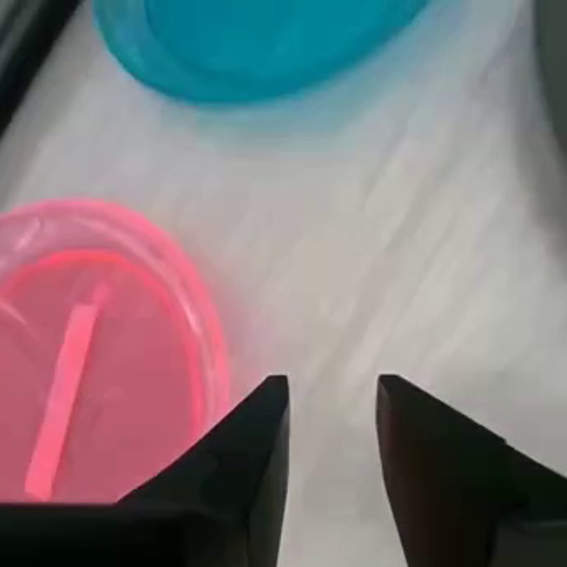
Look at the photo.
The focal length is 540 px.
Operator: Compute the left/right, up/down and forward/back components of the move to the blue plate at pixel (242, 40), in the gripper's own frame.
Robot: 26 mm left, 82 mm up and 143 mm forward
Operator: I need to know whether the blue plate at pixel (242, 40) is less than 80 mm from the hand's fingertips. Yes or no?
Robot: no
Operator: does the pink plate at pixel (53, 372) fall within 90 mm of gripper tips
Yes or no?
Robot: no
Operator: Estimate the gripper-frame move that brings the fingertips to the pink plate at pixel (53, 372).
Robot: 100 mm left, 43 mm down and 92 mm forward
